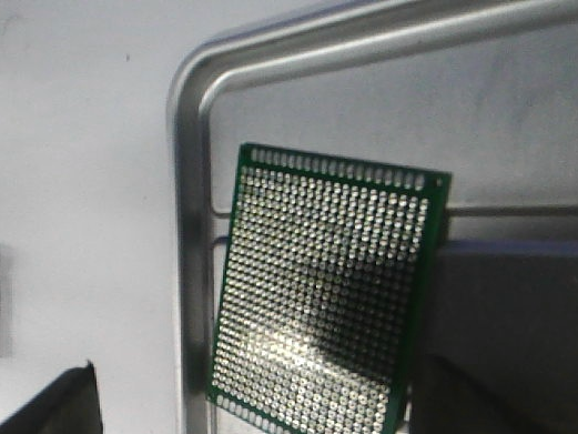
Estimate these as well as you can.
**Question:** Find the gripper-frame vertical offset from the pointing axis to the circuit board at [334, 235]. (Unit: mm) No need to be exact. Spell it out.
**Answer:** Twenty-six millimetres up.

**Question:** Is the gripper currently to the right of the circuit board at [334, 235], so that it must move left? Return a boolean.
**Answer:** False

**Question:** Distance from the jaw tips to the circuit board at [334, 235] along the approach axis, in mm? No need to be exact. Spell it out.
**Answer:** Thirty-five millimetres.

